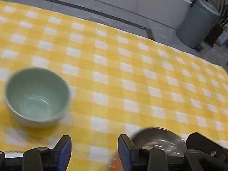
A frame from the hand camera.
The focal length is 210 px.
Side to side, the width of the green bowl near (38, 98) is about 3.5 inches.
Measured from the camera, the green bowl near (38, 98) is 12.2 inches away.
